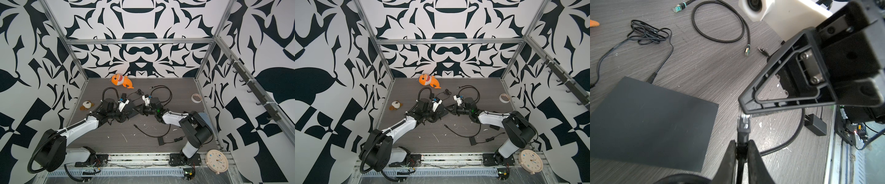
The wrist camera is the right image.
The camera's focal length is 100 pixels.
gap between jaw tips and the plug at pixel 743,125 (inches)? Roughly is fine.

1 in

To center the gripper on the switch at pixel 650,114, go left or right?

left

